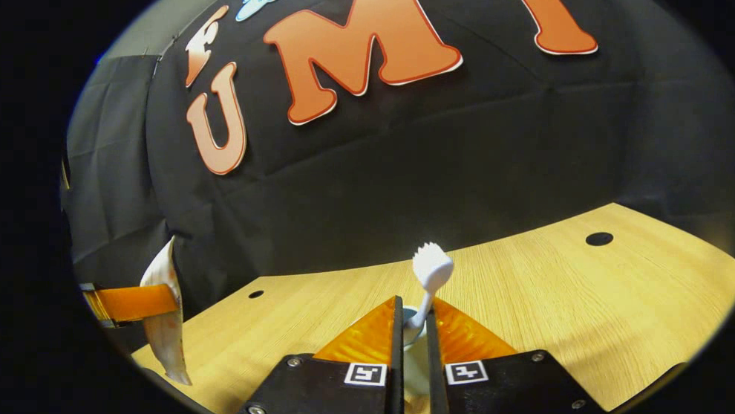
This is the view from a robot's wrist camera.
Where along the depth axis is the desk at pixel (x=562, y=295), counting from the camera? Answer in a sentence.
Along the camera's viewing axis, the desk at pixel (x=562, y=295) is 208 mm out.
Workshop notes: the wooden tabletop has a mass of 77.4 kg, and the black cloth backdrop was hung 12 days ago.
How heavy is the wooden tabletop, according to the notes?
The wooden tabletop has a mass of 77.4 kg.
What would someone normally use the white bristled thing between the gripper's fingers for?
Brushing teeth
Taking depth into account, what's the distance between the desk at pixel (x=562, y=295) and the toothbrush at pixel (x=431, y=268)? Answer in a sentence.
As the crow flies, the desk at pixel (x=562, y=295) to the toothbrush at pixel (x=431, y=268) is 252 mm.
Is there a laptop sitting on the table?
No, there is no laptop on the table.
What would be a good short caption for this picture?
Gripper at work over a wooden table
